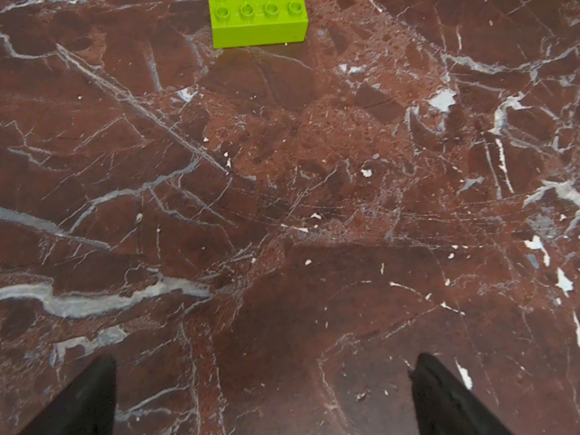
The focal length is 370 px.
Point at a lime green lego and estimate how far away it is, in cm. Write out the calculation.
Pixel: (259, 15)
Endpoints: (210, 17), (305, 10)
Size in the image = √((305 - 210)² + (17 - 10)²) = 95 px
Physical size ≈ 6.1 cm
Depth = focal length · physical size / size in the image = 370 · 6.1 / 95 = 23.8 cm
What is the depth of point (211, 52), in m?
0.250
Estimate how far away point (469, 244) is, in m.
0.217
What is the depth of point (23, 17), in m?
0.248
